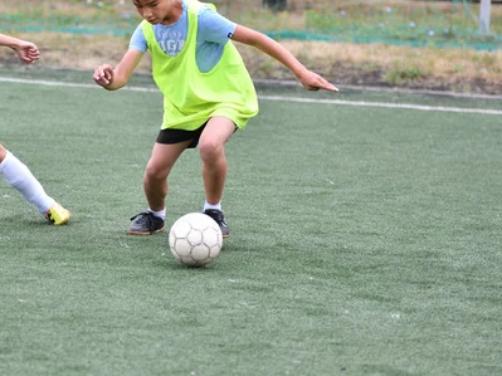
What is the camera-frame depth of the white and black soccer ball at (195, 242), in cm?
946.9
